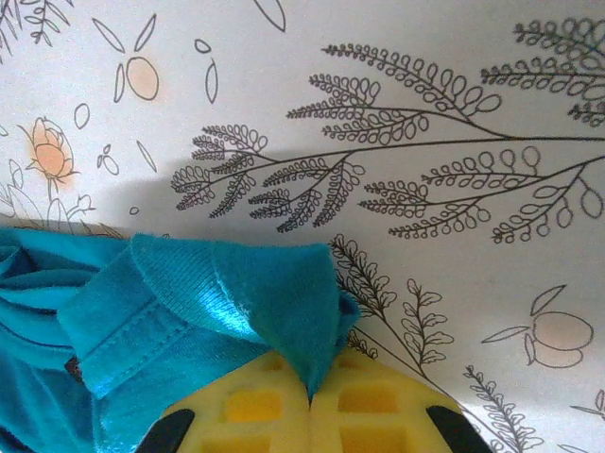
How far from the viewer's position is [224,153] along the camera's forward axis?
8.1 cm

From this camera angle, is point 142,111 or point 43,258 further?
point 43,258

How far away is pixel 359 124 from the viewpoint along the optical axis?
0.07m

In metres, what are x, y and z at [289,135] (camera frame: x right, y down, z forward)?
(-0.003, -0.018, 0.073)

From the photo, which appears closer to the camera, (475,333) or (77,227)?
(475,333)

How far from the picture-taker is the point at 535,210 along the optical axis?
60 millimetres

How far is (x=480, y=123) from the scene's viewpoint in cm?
5.8

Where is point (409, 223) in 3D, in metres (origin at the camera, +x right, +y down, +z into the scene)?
(0.020, -0.001, 0.070)

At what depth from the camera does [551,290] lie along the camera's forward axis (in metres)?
0.07

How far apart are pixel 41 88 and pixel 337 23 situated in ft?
0.27

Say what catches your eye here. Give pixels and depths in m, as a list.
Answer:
- hem (285, 302): 0.072 m

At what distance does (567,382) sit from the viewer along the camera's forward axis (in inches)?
2.79

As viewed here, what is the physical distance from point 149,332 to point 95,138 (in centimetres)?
5.3

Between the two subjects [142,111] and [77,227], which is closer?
[142,111]

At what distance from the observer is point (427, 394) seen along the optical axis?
67mm

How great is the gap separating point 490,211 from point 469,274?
1.3 centimetres

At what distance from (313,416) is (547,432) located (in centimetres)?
5.5

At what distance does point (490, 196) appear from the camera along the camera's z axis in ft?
0.20
